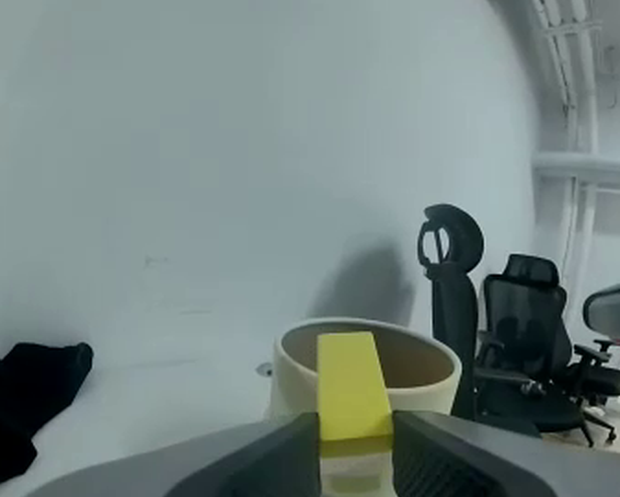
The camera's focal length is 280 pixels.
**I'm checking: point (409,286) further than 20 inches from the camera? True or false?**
True

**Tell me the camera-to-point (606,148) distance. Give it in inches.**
61.3

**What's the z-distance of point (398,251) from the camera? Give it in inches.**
35.1

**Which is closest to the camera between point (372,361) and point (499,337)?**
point (372,361)

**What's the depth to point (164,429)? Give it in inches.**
12.7

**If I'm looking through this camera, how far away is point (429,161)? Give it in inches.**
37.4

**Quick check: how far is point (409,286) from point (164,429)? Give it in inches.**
33.9

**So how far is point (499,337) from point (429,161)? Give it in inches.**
45.3

